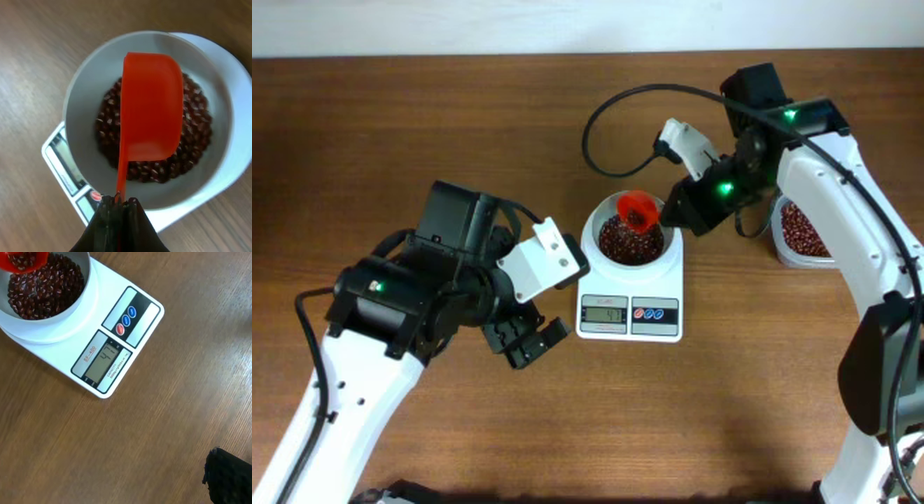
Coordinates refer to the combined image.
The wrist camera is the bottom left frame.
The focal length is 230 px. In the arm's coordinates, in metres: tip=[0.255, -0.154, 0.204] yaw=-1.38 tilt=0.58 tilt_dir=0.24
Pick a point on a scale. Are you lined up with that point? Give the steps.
Scale: pixel (120, 340)
Spot straight below the gripper: (107, 423)
Error right in the picture ≈ 0.017 m
Error up in the picture ≈ 0.111 m
Picture right, in the arm's axes = (cos(yaw), sin(yaw)) = (cos(-1.38), sin(-1.38)) = (0.190, -0.982)
Picture up, in the arm's axes = (-sin(yaw), cos(yaw)) = (0.982, 0.190)
Move = error right × picture right + error up × picture up = 0.017 × (0.190, -0.982) + 0.111 × (0.982, 0.190) = (0.112, 0.004) m
New position = tip + move = (0.255, -0.154) + (0.112, 0.004) = (0.367, -0.150) m
Distance to move = √(0.112² + 0.004²) = 0.112 m
Lined up (within 0.02 m)? 0.112 ≥ 0.02, so no
